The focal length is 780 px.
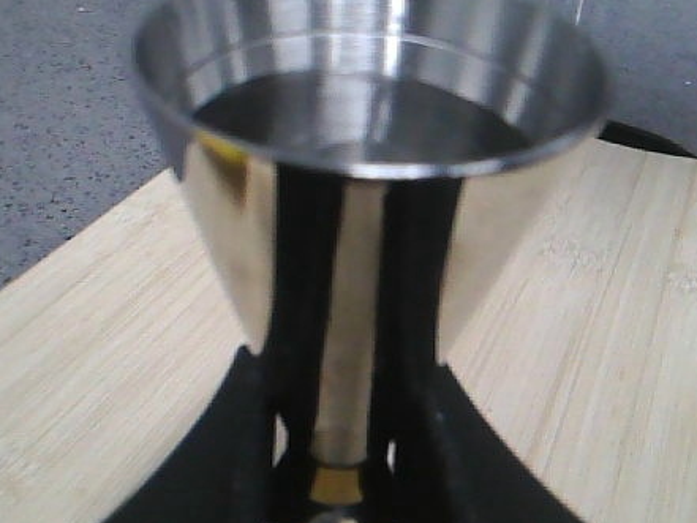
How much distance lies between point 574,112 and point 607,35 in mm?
412

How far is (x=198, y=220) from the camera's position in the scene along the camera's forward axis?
82 mm

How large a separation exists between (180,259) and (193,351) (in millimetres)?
40

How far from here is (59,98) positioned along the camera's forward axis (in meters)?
0.363

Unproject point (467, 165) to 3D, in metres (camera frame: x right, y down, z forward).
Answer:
(0.010, -0.008, 0.066)

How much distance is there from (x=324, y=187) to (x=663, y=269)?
0.758 ft

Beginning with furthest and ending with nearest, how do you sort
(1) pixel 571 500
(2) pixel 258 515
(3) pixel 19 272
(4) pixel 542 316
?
(3) pixel 19 272, (4) pixel 542 316, (1) pixel 571 500, (2) pixel 258 515

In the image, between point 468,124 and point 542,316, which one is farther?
point 542,316

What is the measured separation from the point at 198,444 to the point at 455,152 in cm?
5.1

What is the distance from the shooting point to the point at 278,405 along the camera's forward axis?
9.6 cm

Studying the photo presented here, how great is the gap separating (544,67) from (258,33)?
0.126 ft

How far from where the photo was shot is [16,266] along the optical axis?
272 millimetres

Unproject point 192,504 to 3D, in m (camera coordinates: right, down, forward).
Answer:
(-0.015, 0.023, 0.076)

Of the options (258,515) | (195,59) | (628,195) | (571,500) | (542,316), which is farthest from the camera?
(628,195)

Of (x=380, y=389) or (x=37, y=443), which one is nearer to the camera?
(x=380, y=389)

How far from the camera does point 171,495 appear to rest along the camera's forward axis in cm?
7.4

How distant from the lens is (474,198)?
6.8cm

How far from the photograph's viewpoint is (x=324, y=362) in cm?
8.7

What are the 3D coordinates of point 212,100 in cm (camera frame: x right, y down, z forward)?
(-1.8, -2.1, 9.9)

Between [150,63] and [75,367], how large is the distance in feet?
0.487

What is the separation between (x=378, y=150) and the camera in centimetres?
10.7

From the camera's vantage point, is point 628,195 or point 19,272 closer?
point 19,272

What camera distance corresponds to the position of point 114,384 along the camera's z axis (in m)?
0.214
